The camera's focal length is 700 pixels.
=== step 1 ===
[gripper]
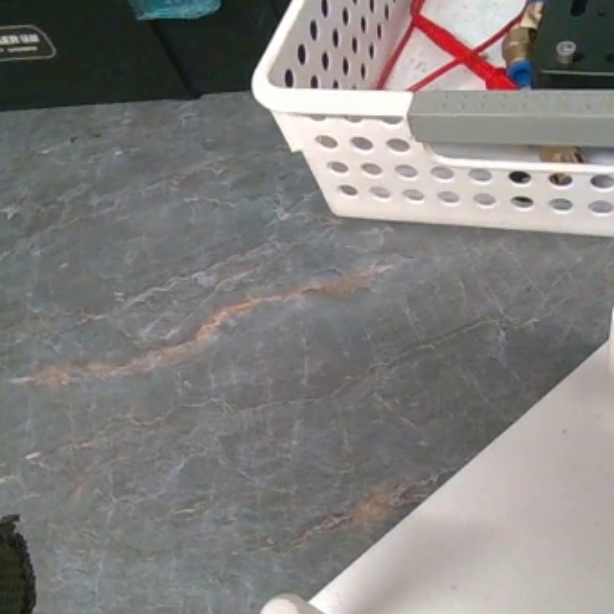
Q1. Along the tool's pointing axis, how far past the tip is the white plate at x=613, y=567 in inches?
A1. 3.1

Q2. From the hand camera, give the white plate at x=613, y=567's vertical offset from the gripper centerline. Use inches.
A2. down: 3.4

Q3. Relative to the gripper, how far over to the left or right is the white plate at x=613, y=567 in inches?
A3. right: 3.1

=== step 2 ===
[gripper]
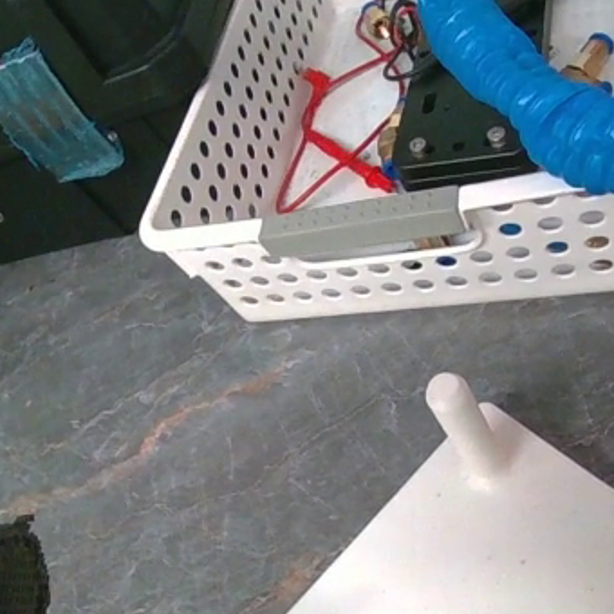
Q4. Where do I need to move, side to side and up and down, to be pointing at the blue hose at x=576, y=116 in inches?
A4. right: 2.7, then up: 1.2

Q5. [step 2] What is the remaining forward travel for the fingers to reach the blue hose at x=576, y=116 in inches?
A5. 5.5

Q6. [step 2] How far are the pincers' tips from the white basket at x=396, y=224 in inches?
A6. 6.6

